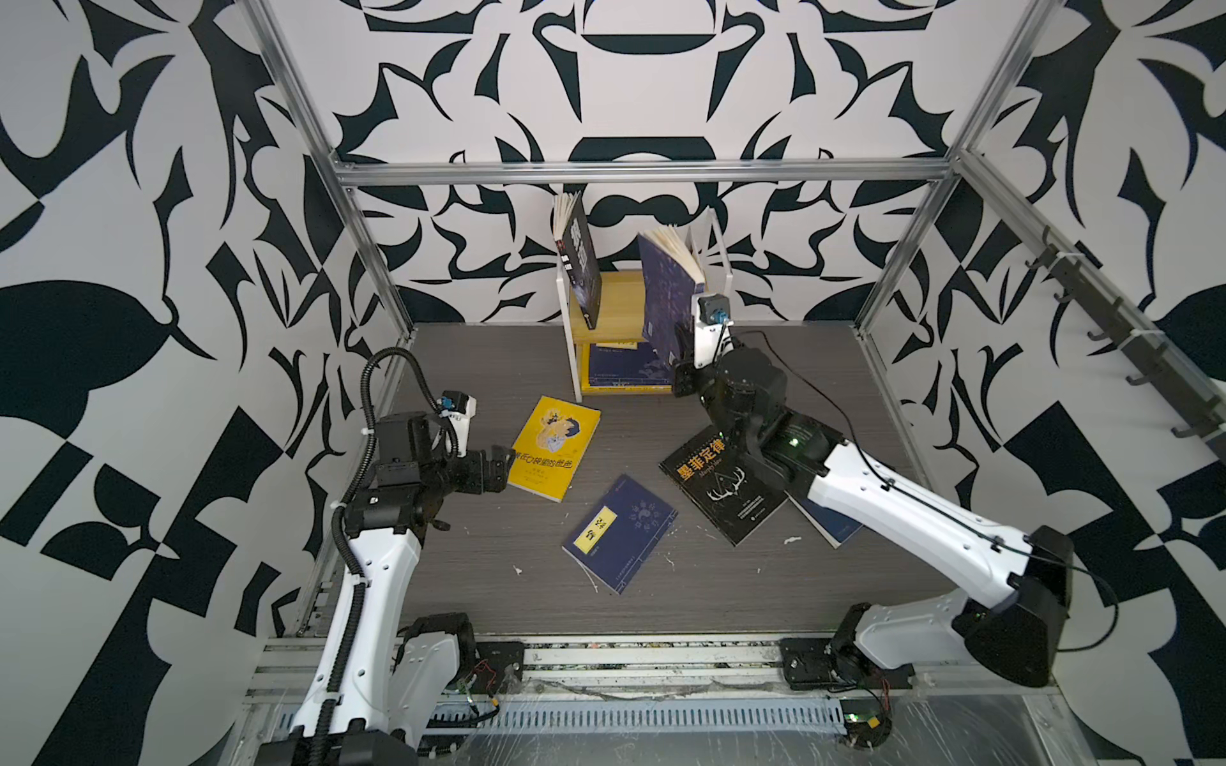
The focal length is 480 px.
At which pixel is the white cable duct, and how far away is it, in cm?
(778, 716), 71.6 cm
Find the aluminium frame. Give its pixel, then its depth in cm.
(353, 174), 95.1 cm
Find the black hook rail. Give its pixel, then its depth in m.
(1079, 286), 0.664 m
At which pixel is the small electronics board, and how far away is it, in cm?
(868, 724), 71.4 cm
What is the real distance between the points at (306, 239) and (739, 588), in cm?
100.6
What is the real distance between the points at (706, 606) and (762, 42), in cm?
94.9
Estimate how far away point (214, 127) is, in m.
0.70
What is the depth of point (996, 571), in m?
0.42
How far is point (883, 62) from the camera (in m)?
0.83
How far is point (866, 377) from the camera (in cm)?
117.0
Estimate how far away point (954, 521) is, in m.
0.45
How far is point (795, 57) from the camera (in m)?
0.82
